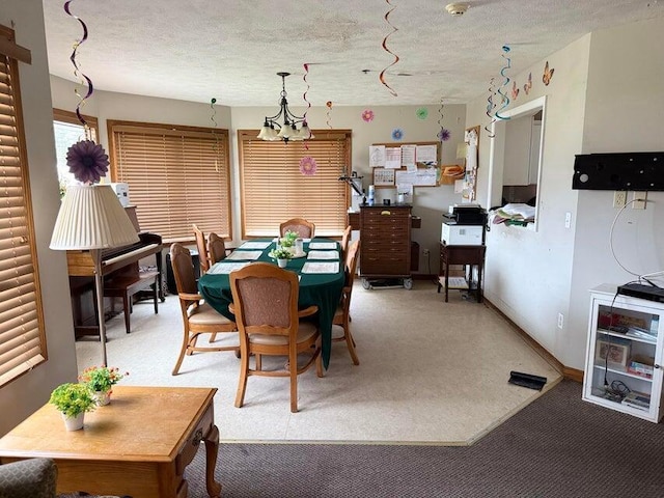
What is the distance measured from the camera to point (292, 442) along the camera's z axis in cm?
234

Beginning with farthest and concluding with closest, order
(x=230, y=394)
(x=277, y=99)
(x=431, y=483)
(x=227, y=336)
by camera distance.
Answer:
(x=277, y=99) → (x=227, y=336) → (x=230, y=394) → (x=431, y=483)

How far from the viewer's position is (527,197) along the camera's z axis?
15.9ft

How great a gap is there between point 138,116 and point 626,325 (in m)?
5.22

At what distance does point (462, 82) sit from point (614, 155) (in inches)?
79.0

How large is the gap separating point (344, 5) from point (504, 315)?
3337 millimetres

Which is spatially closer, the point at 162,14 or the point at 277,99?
the point at 162,14

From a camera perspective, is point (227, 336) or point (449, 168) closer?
point (227, 336)

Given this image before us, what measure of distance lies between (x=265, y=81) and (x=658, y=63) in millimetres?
3194

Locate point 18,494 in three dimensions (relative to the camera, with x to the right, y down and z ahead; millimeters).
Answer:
(-782, 611, 1037)

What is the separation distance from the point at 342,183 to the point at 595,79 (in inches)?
137

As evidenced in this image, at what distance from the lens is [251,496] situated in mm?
1933

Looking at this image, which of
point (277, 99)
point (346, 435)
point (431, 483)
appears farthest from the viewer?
point (277, 99)

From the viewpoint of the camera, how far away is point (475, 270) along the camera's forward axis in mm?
5262

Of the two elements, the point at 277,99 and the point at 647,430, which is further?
the point at 277,99

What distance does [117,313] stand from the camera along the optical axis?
4512 mm

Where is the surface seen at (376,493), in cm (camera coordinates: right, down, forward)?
(21, 114, 195)

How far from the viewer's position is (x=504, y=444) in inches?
90.8

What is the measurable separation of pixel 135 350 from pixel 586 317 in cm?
361

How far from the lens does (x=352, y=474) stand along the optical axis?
2.07m

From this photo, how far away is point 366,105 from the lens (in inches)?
221

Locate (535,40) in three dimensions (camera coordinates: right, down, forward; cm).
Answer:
(144, -147, 294)

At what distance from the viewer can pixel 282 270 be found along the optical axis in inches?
95.9
